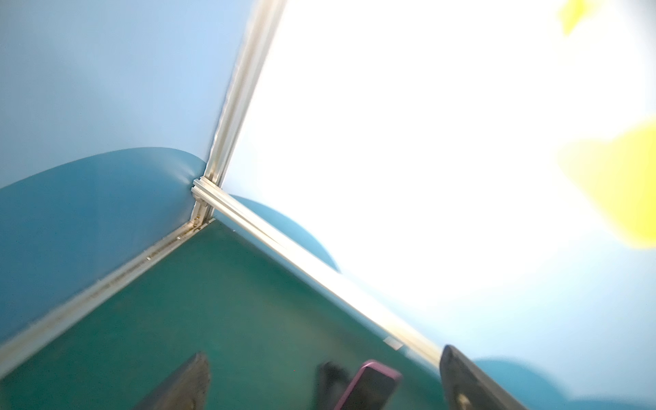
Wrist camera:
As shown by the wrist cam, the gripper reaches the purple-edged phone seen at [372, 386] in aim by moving down.
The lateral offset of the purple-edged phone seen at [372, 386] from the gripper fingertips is 7.9 centimeters to the right.
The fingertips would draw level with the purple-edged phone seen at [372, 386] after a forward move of 15.1 centimeters.
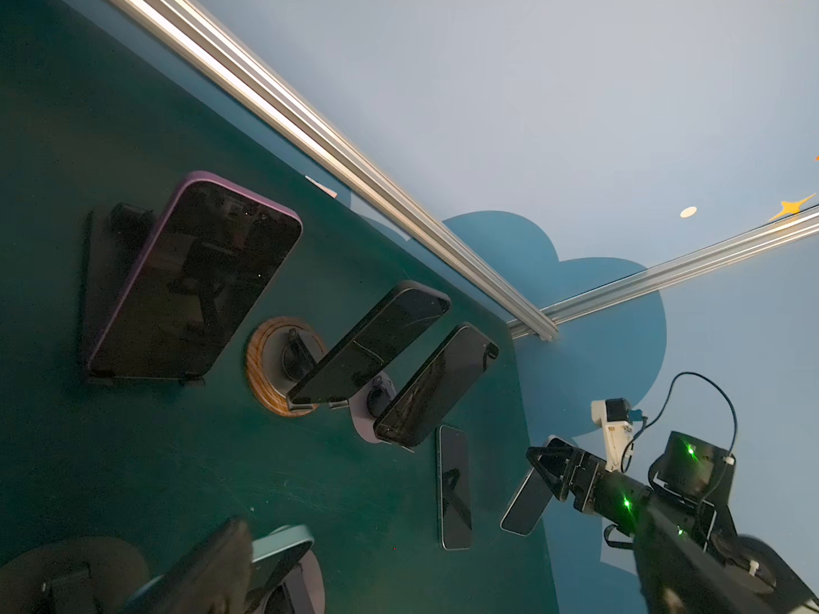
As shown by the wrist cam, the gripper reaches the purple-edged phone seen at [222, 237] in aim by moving up.
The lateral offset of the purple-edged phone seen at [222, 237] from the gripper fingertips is 12.3 centimeters to the left.
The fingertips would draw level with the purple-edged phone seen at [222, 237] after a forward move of 15.1 centimeters.
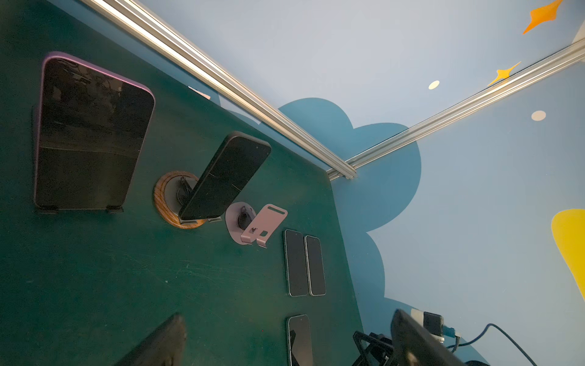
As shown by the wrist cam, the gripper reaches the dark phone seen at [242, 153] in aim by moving up.
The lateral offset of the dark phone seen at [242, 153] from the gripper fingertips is 5.2 centimeters to the left.
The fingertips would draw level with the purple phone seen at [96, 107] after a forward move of 12.7 centimeters.
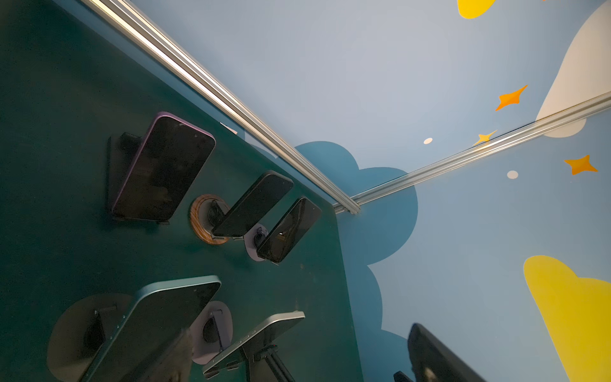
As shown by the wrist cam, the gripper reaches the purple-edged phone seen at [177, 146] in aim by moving up.
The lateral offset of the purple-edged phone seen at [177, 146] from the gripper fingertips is 14.1 centimeters to the left.
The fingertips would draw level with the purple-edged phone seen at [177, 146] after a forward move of 19.5 centimeters.
